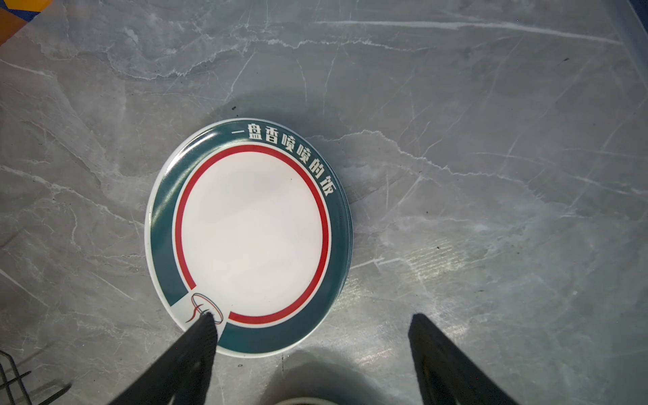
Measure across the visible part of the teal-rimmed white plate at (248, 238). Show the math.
True size ≈ 18.4 cm
Edges: (156, 178), (338, 294)
Apparent size = √((338 - 156)² + (294 - 178)²) = 216 px
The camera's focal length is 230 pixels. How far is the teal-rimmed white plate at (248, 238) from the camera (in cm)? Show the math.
Distance = focal length · true size / apparent size = 230 · 18.4 / 216 = 19.6 cm
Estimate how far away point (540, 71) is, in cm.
17.5
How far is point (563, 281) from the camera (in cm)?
17.1
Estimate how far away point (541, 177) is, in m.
0.174
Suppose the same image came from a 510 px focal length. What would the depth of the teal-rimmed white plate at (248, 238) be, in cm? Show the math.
Distance = focal length · true size / apparent size = 510 · 18.4 / 216 = 43.4 cm
